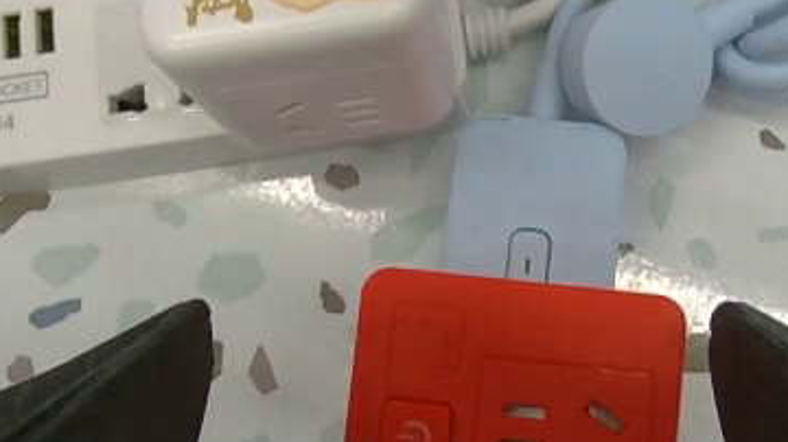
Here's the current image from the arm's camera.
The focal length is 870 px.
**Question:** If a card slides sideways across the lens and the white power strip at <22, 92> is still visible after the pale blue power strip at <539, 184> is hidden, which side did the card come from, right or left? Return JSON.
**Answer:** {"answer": "right"}

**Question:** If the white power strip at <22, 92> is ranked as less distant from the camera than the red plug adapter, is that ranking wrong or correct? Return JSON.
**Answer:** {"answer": "wrong"}

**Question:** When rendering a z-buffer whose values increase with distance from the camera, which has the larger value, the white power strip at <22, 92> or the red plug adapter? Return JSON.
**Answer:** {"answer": "the white power strip"}

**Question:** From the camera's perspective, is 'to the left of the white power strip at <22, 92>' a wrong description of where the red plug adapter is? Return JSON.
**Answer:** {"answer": "yes"}

